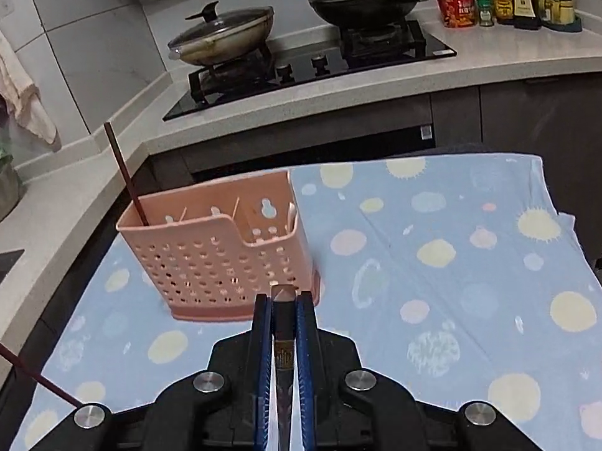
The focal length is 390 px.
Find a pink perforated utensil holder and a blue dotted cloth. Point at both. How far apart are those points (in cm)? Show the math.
Pink perforated utensil holder: at (218, 244), depth ~ 36.3 cm
Blue dotted cloth: at (464, 288), depth ~ 37.2 cm
Gap in the image plane ~ 25.7 cm
Depth gap = 37.2 - 36.3 = 0.9 cm
Total distance = sqrt(gap in the image plane**2 + depth gap**2) = sqrt(25.7**2 + 0.9**2) = 25.7 cm
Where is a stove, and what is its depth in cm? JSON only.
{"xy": [360, 50], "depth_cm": 95.0}
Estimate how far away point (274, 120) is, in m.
0.826
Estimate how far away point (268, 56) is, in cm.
110.6
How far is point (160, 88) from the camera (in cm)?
126.5
